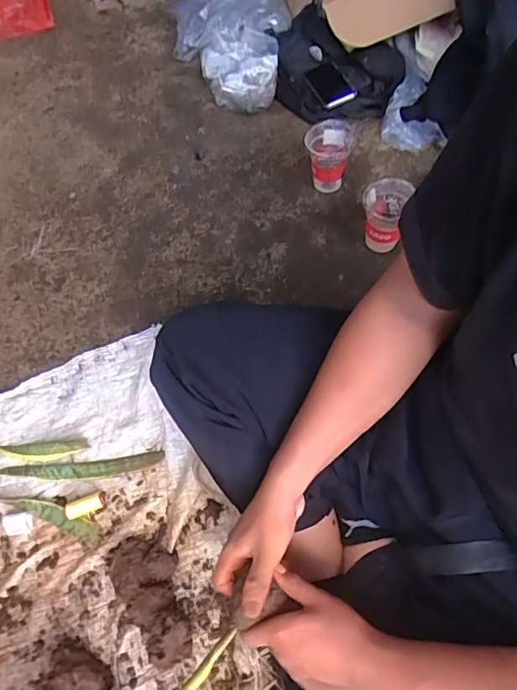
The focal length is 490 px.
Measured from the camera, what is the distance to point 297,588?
0.49 m

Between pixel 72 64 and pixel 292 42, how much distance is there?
0.59 metres

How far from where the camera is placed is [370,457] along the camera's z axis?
515mm

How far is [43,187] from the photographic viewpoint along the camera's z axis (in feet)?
3.48

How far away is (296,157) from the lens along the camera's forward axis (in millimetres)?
1039

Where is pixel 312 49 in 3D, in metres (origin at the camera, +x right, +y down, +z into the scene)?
(0.130, -0.706, 1.177)

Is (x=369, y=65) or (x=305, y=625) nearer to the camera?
(x=305, y=625)

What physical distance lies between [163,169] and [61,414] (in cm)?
56.5

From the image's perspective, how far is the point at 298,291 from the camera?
88.7 centimetres

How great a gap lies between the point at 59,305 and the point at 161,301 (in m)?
0.19

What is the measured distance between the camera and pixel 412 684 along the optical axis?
39.7 cm

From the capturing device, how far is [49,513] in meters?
0.74

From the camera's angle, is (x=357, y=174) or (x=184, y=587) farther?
(x=357, y=174)

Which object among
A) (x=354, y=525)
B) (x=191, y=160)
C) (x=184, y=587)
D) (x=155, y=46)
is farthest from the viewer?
(x=155, y=46)

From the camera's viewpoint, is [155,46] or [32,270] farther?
[155,46]

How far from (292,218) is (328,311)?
457 mm

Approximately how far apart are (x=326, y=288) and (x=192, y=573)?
1.701 ft

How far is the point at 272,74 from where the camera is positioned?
110.2 cm

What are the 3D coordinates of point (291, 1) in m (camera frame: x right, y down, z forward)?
(0.088, -0.916, 1.311)

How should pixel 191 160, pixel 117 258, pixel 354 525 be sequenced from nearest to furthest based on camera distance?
pixel 354 525 → pixel 117 258 → pixel 191 160

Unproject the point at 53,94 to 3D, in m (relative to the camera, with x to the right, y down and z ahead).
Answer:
(-0.509, -0.622, 1.221)

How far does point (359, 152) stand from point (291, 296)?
0.41 m

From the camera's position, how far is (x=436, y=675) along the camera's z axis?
1.276ft
